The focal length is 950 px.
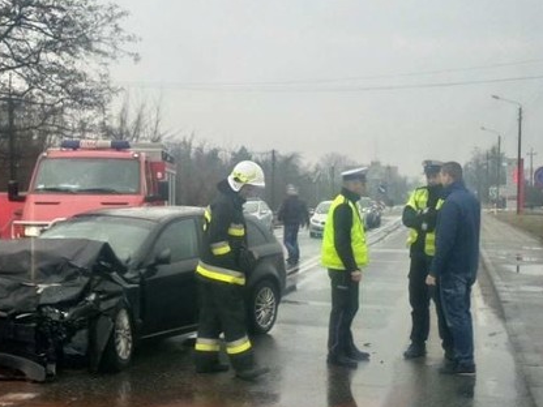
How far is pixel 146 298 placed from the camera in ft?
29.8

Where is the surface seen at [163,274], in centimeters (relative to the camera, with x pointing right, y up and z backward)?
(-107, -71, -937)

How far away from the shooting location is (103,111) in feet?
98.9

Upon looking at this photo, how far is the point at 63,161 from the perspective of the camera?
16259mm

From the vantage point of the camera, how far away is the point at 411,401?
769 centimetres

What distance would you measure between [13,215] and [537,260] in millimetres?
14117

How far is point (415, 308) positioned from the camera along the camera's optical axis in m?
9.98

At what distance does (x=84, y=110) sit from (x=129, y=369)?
2190 cm

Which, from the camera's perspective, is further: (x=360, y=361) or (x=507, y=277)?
(x=507, y=277)

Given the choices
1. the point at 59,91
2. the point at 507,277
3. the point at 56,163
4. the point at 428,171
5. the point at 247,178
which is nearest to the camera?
the point at 247,178

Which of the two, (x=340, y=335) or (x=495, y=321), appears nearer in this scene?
(x=340, y=335)

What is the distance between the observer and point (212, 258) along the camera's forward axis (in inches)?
326

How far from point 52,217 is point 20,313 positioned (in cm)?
735

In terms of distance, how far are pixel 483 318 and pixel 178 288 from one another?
5328 mm

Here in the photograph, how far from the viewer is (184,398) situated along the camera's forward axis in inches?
296

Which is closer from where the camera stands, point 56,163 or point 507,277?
point 56,163

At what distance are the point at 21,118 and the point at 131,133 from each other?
23.3 m

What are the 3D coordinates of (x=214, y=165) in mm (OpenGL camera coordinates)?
(-4260, 2868, -70866)

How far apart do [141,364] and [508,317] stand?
6033 mm

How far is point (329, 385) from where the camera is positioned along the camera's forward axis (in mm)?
8226

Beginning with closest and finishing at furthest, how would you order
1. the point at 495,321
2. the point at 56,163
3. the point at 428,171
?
1. the point at 428,171
2. the point at 495,321
3. the point at 56,163

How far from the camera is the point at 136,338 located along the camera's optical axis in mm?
9014

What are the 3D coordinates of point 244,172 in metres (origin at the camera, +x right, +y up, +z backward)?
(-0.24, 0.27, -8.41)
